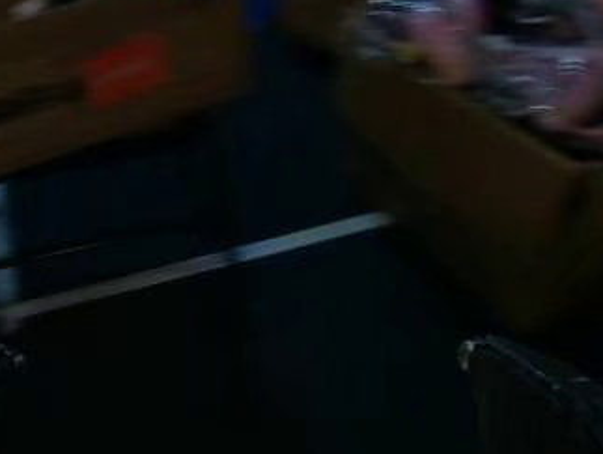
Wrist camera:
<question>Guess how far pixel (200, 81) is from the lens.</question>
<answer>It's roughly 95.6 cm from the lens.</answer>
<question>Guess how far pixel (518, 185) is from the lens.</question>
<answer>It's roughly 106.6 cm from the lens.</answer>
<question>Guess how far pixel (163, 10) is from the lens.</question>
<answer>It's roughly 86.9 cm from the lens.</answer>
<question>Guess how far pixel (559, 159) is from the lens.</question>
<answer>It's roughly 100.3 cm from the lens.</answer>
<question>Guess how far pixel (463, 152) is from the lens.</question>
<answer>It's roughly 113.0 cm from the lens.</answer>
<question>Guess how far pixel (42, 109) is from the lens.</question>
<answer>It's roughly 85.7 cm from the lens.</answer>
